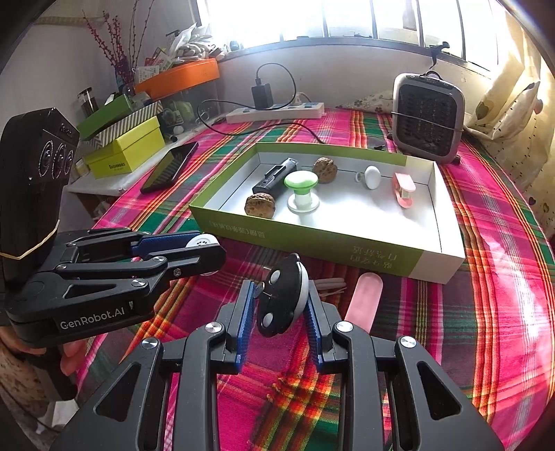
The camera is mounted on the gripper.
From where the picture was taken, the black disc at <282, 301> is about one hundred millimetres away.
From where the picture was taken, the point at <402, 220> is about one hundred eighty-three millimetres away.
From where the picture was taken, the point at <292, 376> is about one hundred eleven millimetres away.
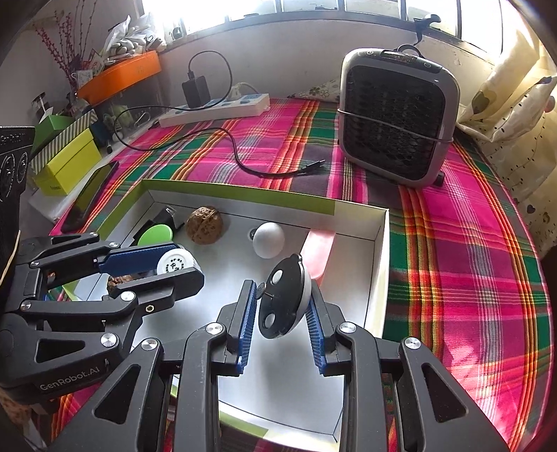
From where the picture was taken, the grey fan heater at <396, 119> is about one hundred fifty-six millimetres away.
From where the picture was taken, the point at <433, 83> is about one hundred ten millimetres away.
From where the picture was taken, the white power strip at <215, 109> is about three hundred sixty-five millimetres away.
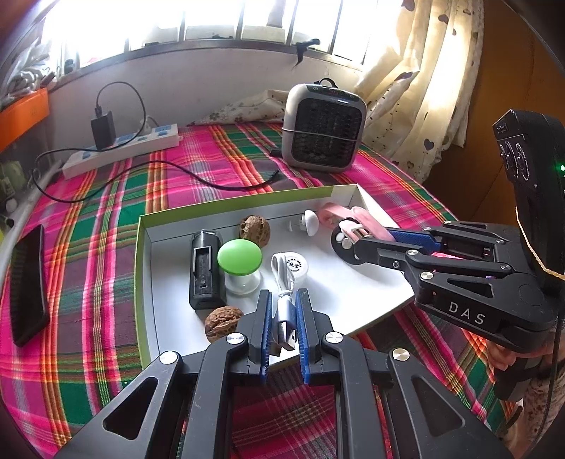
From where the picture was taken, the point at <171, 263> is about one hundred seventy-five millimetres away.
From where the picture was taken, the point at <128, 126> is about three hundred seventy-three millimetres away.
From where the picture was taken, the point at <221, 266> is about one hundred forty-nine millimetres away.
